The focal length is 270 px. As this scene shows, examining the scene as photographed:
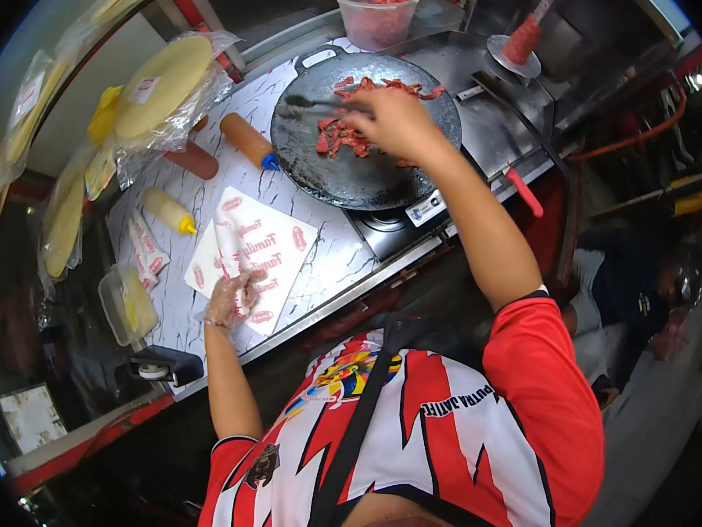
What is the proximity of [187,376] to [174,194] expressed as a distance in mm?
456

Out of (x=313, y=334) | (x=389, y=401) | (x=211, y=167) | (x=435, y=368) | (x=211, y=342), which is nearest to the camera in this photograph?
(x=389, y=401)

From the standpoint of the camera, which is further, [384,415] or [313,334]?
[313,334]

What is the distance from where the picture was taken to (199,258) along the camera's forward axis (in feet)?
1.86

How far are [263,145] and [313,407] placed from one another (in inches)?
19.80

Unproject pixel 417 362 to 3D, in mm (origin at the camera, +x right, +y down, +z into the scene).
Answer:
(96, 143, 364)

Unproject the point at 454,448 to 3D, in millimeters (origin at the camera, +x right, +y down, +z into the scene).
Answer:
(89, 160, 180)

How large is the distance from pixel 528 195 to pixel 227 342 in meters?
0.71

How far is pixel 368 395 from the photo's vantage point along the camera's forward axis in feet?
1.00

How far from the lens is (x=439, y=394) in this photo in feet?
0.85

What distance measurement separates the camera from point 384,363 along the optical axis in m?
0.37

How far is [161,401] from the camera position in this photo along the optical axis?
0.53 metres

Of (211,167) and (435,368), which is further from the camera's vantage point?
(211,167)

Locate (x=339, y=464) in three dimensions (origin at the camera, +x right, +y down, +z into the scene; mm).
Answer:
(-12, 194, 208)

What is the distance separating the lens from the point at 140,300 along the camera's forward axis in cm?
57.0

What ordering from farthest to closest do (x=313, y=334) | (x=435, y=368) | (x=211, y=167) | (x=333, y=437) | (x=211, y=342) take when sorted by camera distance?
(x=313, y=334), (x=211, y=167), (x=211, y=342), (x=435, y=368), (x=333, y=437)

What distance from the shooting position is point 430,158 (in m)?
0.29

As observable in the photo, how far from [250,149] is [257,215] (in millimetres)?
149

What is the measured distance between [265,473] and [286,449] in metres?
0.04

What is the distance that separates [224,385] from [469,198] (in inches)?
19.36

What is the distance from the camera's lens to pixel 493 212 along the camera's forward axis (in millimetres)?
282

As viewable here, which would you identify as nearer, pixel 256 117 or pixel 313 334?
pixel 256 117

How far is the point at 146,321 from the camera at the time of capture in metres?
0.57
